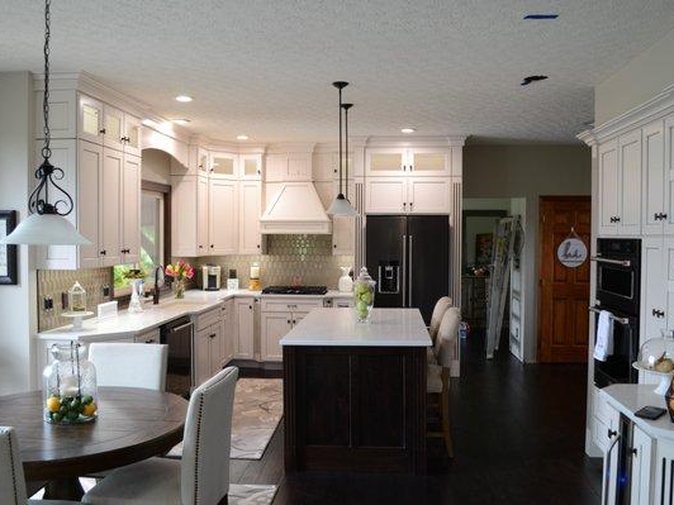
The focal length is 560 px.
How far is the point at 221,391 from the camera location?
2464 millimetres

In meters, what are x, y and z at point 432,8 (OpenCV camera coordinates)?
(0.48, -1.23, 2.80)

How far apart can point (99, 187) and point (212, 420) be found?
2553 mm

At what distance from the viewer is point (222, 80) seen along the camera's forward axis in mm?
4066

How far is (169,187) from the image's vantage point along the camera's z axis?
20.8 ft

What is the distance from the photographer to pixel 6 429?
185 centimetres

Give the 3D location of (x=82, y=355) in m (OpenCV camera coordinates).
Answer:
(-1.20, 0.48, 2.63)

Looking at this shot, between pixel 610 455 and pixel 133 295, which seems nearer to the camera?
pixel 610 455

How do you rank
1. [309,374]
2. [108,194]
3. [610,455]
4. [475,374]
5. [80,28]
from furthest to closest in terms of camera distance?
[475,374]
[108,194]
[309,374]
[80,28]
[610,455]

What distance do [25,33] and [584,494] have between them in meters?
4.26

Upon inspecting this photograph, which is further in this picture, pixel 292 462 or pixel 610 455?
pixel 292 462

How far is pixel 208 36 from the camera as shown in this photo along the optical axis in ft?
10.5

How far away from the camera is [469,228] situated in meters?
9.79

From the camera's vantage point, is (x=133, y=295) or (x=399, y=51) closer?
(x=399, y=51)

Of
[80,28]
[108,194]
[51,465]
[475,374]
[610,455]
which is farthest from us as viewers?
[475,374]

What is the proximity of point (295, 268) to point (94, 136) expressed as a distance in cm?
331

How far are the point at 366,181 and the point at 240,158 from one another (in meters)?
1.63

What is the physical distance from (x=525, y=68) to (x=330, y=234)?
3614mm

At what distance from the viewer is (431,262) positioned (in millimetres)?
6096

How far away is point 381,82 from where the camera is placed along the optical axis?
412cm

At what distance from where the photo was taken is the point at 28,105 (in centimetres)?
393

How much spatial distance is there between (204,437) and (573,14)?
2721 millimetres

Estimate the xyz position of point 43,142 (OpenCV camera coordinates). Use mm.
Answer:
(-2103, -791, 4014)
